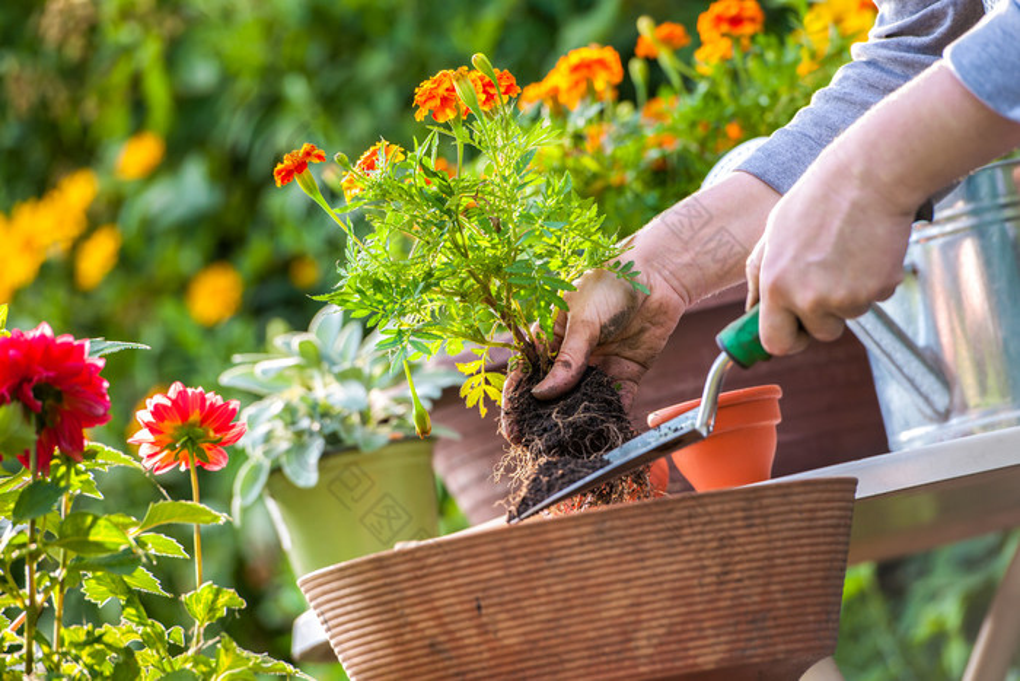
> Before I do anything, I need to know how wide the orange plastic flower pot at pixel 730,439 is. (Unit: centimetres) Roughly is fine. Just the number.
9
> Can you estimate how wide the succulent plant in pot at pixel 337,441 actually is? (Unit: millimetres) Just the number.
241
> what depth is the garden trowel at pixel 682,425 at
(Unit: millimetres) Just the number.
1045
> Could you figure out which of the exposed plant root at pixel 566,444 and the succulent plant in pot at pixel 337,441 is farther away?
succulent plant in pot
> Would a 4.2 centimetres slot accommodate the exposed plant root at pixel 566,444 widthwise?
No.
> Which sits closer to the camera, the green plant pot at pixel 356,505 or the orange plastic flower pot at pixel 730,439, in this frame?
orange plastic flower pot
